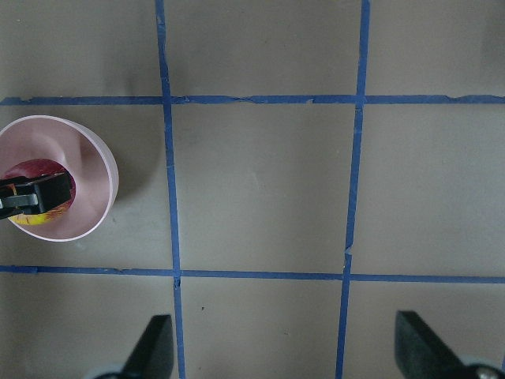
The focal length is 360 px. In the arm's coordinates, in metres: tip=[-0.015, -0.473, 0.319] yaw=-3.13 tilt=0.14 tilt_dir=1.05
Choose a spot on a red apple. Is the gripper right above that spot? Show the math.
Red apple: at (35, 167)
Going straight down, the gripper lands at: (281, 182)
Offset right in the picture: about -0.276 m
Offset up in the picture: about 0.032 m
Picture right, in the arm's axes = (cos(yaw), sin(yaw)) = (cos(-3.13), sin(-3.13)) = (-1.000, -0.012)
Picture up, in the arm's axes = (-sin(yaw), cos(yaw)) = (0.012, -1.000)
Move = offset right * picture right + offset up * picture up = -0.276 * (-1.000, -0.012) + 0.032 * (0.012, -1.000) = (0.276, -0.029) m
Goal = tip + move = (-0.015, -0.473) + (0.276, -0.029) = (0.261, -0.502) m
Distance to move = sqrt(0.276^2 + (-0.029)^2) = 0.278 m
Lined up (within 0.02 m)? 0.278 >= 0.02, so no
